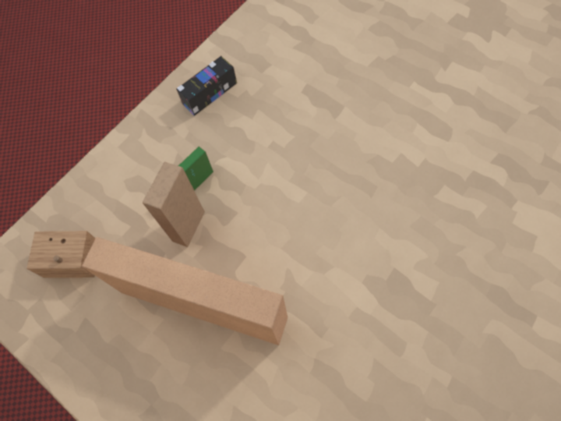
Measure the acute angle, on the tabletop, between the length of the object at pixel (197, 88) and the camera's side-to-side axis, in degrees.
43
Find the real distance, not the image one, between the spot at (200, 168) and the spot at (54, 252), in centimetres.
18.6
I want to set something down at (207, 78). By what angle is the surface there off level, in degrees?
0
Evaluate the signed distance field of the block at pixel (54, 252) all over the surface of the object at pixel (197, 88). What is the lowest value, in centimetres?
20.0
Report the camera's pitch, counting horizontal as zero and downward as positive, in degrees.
67
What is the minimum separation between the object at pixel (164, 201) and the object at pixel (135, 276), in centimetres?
4.2
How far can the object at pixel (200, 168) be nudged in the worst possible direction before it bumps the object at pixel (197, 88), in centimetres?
7.8
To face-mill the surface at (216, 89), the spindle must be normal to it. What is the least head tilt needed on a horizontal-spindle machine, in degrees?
0
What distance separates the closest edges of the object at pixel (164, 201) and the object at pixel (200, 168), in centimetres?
1.7
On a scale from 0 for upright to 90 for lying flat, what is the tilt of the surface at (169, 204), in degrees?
0
